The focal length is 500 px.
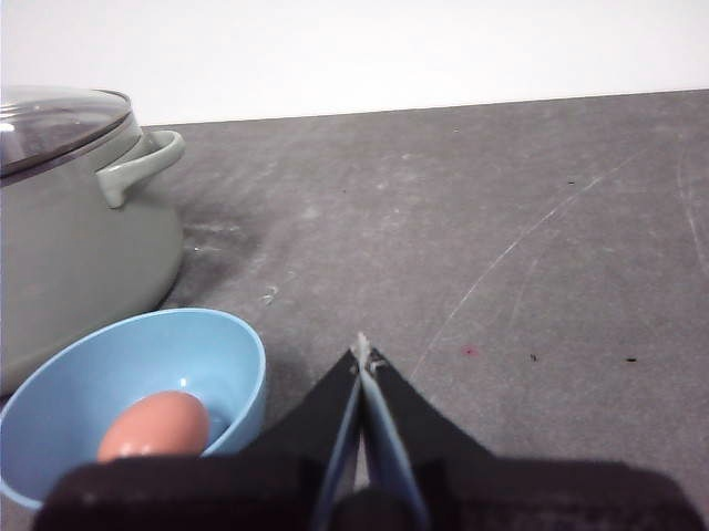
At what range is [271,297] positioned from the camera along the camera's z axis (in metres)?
0.38

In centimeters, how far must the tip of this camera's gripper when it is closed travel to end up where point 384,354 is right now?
18.3

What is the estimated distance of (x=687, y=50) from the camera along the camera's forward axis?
64.7cm

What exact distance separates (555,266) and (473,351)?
11.1cm

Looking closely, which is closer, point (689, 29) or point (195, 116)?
point (689, 29)

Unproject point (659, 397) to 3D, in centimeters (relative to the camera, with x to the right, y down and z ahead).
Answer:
(15.5, 7.0, 26.3)

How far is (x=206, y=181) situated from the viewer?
59.9 centimetres

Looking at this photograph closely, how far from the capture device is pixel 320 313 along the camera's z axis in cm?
35.8

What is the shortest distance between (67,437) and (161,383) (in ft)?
0.17

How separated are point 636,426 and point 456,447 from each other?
0.21 metres

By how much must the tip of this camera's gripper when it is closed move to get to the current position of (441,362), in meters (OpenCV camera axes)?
(0.047, 0.034, 0.169)

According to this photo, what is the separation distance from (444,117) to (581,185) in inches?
10.99

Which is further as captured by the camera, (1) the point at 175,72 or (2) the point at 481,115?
(1) the point at 175,72

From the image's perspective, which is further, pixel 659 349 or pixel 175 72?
pixel 175 72

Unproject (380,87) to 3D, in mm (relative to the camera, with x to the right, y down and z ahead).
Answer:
(26, -263, 747)

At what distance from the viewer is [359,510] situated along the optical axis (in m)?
0.08

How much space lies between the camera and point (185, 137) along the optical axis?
2.498ft

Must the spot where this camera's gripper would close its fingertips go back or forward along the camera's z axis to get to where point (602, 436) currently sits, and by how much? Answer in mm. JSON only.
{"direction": "forward", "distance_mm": 114}

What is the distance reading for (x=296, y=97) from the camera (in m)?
0.78

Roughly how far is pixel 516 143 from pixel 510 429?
0.41m

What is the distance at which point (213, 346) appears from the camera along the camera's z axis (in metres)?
0.28

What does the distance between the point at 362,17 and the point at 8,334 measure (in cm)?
60.0

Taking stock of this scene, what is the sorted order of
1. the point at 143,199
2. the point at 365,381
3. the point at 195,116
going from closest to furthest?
1. the point at 365,381
2. the point at 143,199
3. the point at 195,116

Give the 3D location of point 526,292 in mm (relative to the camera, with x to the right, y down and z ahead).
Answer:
(114, 20, 349)

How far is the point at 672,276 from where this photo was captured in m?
0.34

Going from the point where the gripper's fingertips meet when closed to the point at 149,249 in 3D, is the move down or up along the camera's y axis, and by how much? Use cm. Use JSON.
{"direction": "up", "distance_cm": 3.6}

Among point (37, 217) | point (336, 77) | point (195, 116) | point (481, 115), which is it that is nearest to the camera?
point (37, 217)
